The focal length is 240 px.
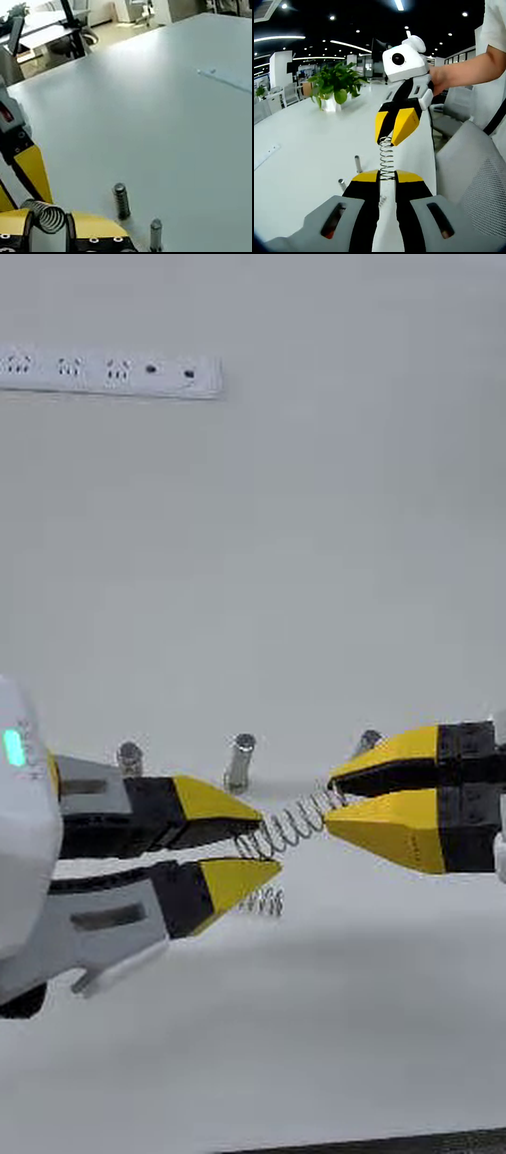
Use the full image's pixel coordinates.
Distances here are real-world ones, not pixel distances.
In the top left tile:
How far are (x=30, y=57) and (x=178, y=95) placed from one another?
138.45 inches

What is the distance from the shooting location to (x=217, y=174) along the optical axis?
331mm

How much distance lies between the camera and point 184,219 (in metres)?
0.282

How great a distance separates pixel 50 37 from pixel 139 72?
1.525ft

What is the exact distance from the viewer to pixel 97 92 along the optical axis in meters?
0.601

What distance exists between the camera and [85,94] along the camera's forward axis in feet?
1.971

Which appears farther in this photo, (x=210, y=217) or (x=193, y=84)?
(x=193, y=84)

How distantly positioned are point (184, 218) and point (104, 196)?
11.7 centimetres

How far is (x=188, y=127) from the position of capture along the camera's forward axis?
16.86 inches

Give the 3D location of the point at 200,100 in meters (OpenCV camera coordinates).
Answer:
(0.160, -0.048, 0.494)

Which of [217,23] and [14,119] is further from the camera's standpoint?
[217,23]

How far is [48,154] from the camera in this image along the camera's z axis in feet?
1.379

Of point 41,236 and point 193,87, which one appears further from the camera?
point 193,87

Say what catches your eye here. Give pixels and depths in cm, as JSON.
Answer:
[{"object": "spring", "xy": [49, 214], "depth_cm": 11.2}]

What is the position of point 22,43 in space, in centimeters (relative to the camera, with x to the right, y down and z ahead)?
(-43.0, -35.2, 91.0)

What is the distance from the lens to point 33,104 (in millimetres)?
605

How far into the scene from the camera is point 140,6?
4374mm

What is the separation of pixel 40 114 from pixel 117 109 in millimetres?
191
